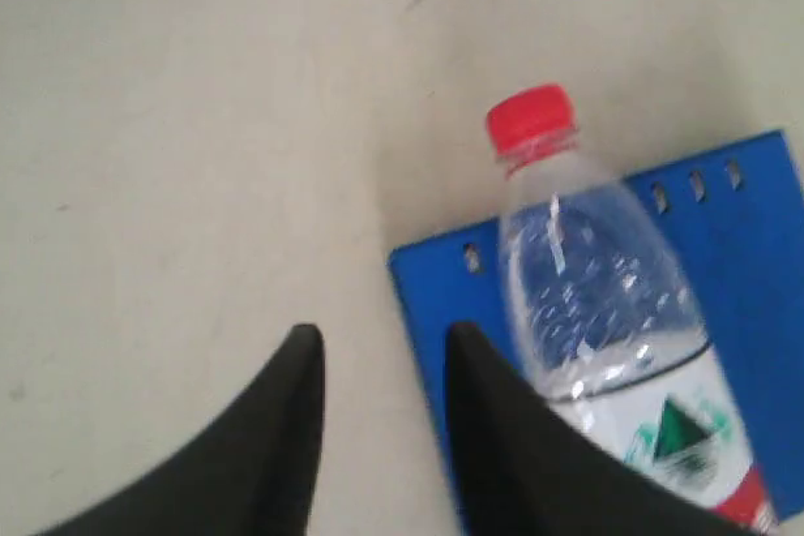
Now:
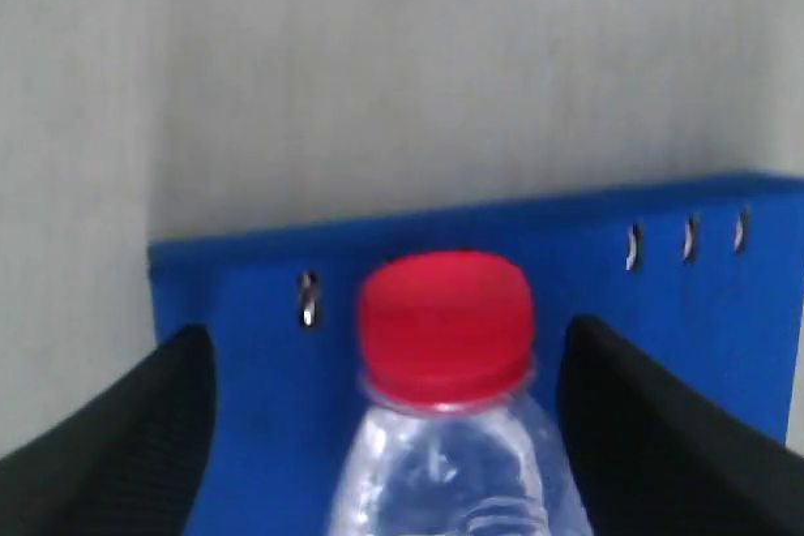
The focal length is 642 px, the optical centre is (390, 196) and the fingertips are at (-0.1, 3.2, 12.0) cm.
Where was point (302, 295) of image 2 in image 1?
[466, 257]
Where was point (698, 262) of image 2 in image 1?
[710, 201]
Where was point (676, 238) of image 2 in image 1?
[687, 187]
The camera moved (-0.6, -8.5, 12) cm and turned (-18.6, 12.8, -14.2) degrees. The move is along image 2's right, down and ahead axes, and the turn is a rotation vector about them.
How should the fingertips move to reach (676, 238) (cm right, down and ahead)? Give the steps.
Match in image 1: (687, 187)
Lens distortion: small
Without the rotation = (687, 187) rotated by (18.6, -12.8, 14.2) degrees = (554, 36)
Shift in y = 36 − 238 = -202 px
Pixels from centre = 36 − 196 = -160 px
Depth = (focal length × move down − pixels from centre × move ahead) / shift = (642 × (-8.5) − (-160) × 12) / (-202) = (-5457 − (-1920)) / (-202) = -3537 / (-202) = 17.5 cm
Right of the camera = (x − centre x) × depth / focal length = (676 − 390) × 17.5 / 642 = 7.8 cm
Down from the camera = (y − centre y) × depth / focal length = (238 − 196) × 17.5 / 642 = 1.1 cm
From the fingertips = (right, down, depth) − fingertips = (7.8, 1.1, 17.5) − (-0.1, 3.2, 12.0) = (7.9, -2.1, 5.5) cm
Would closing now pinch that exact spot? no
